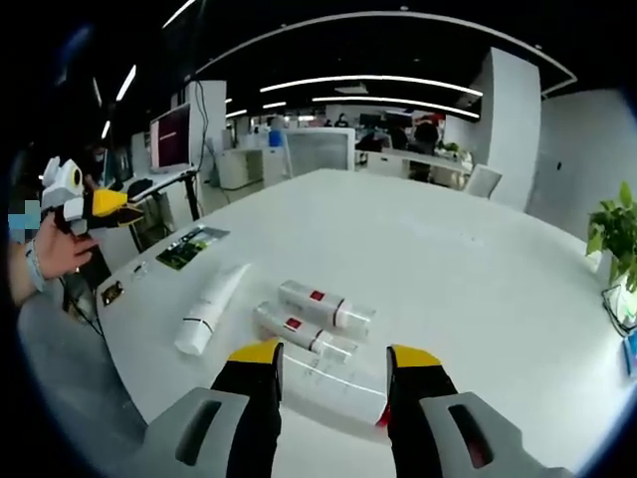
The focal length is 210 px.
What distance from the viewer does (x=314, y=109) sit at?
438.4cm

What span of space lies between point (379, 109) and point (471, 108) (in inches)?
87.09

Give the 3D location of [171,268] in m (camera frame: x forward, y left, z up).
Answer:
(0.319, 0.308, -0.037)

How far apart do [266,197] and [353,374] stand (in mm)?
610

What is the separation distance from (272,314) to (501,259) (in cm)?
48.7

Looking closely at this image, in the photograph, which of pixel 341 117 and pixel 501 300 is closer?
pixel 501 300

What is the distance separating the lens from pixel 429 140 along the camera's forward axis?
10.770ft

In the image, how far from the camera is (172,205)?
4.827ft

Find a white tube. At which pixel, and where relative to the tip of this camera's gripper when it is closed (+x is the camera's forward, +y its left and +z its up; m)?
[210,308], offset (0.093, 0.160, -0.017)

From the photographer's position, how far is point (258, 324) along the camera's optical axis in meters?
0.239

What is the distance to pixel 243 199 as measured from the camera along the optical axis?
2.126ft

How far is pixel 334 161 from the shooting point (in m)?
1.201

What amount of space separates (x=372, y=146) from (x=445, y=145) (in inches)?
104.65

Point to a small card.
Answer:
[110,294]

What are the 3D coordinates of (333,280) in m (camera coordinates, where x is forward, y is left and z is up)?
(0.316, -0.003, -0.047)

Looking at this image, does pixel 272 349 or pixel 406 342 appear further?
pixel 406 342

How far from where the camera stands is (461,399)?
0.148ft

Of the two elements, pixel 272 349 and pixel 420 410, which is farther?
pixel 272 349

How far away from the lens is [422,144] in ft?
10.979

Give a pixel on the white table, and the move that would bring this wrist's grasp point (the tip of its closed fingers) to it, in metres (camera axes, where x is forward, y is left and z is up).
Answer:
[468,250], offset (0.278, -0.297, 0.052)

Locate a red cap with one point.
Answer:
(383, 417)
